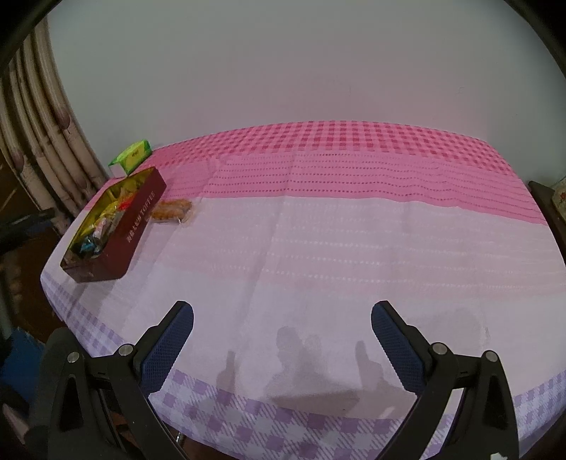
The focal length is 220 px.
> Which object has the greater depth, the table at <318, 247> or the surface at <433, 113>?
The surface at <433, 113> is further away.
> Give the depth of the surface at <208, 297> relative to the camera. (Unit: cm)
21.2 cm from the camera.
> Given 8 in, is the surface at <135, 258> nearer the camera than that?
no
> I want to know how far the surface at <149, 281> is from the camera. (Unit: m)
Somewhere near 0.242 m.
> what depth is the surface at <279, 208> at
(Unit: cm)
About 28.0 cm.
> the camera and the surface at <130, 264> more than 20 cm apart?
yes
